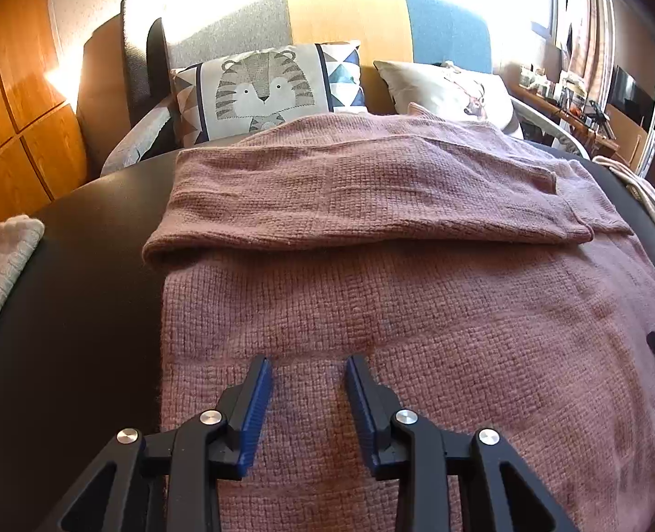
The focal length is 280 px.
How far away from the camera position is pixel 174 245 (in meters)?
0.15

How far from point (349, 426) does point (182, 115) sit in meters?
0.80

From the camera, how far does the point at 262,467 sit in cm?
8.8

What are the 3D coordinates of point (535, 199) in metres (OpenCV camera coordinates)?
(0.175, -0.059, 0.185)

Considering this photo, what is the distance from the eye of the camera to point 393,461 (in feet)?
0.20

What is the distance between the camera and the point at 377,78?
2.314 feet

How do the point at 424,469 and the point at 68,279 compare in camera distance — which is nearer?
the point at 424,469

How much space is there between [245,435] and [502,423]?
10.6 cm

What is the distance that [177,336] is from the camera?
120mm

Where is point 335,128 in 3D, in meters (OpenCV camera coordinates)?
(0.010, -0.132, 0.248)

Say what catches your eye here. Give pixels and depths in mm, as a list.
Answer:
- dark round table (75, 289): 167 mm
- pink knitted sweater (405, 312): 131 mm
- tiger cushion (263, 92): 606 mm

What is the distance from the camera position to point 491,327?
0.12 meters

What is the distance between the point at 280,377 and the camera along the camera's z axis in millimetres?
114

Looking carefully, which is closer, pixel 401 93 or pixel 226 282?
pixel 226 282

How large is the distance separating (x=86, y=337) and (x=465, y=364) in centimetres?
23.3

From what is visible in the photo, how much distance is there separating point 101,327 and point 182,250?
0.09 m

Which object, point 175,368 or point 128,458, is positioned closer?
point 128,458

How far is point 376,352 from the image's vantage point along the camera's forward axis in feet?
0.39
